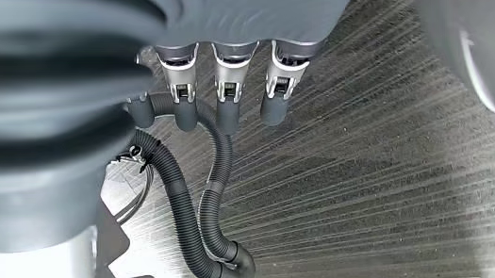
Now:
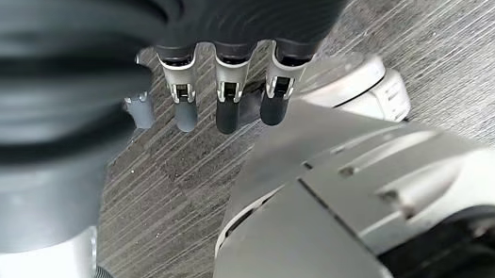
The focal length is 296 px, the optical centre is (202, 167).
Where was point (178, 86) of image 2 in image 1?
on the gripper
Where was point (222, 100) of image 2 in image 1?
on the gripper
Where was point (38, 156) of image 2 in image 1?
on the gripper
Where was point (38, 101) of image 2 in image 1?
on the gripper
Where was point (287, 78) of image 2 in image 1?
on the gripper
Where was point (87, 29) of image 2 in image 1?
on the gripper
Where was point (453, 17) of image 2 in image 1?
out of view
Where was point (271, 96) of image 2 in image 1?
on the gripper
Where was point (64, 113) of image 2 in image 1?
on the gripper
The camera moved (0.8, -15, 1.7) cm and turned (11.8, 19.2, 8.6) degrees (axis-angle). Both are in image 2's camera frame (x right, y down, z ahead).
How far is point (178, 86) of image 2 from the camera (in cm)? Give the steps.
Same point in image 1: it moves with the camera, so can't triangulate
Depth ≈ 15.3 cm
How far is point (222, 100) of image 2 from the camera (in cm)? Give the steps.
Same point in image 1: it moves with the camera, so can't triangulate
Depth ≈ 17.4 cm
